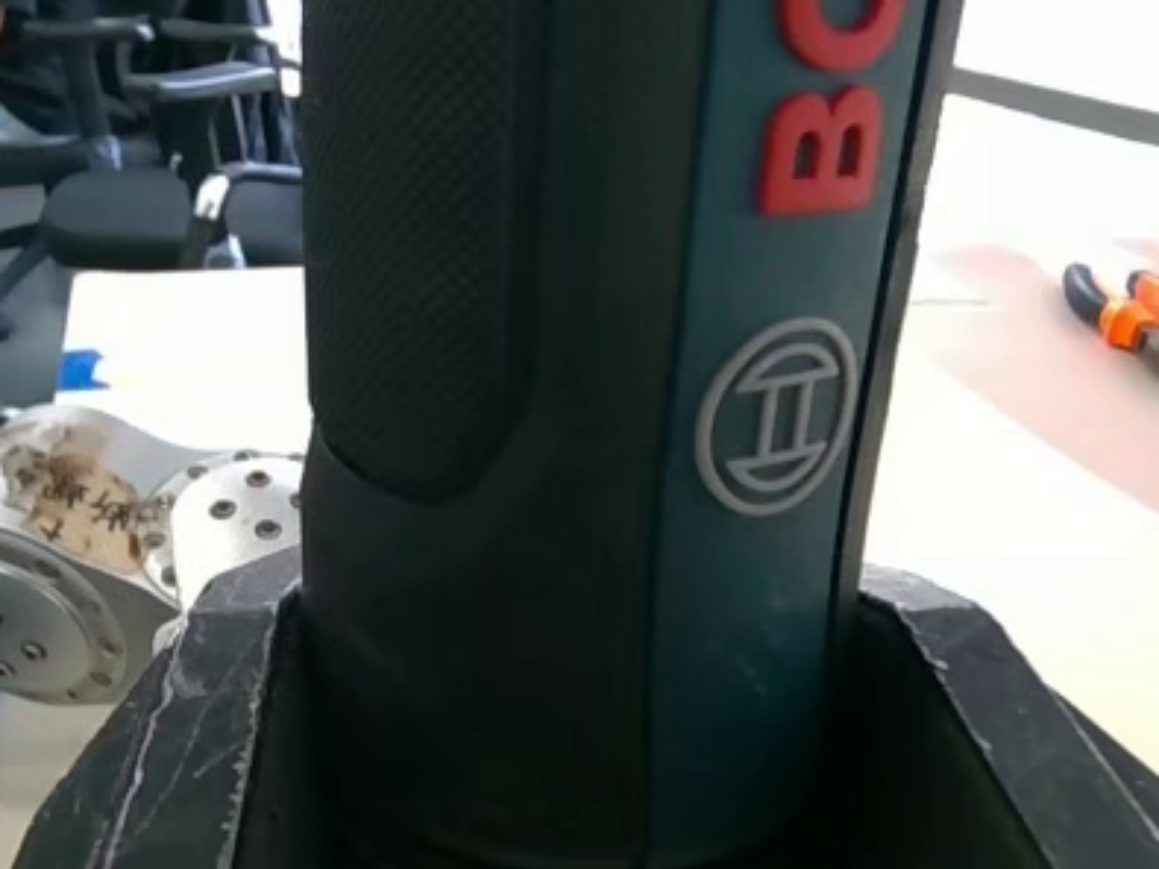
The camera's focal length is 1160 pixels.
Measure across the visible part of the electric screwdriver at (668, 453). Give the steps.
Actual span ≈ 3.3 cm
Endpoints: (309, 453), (872, 453)
Span in pixels = 872 − 309 = 563 px
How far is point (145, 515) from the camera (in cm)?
24.9
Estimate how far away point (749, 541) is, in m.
0.06
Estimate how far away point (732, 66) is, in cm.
5.5
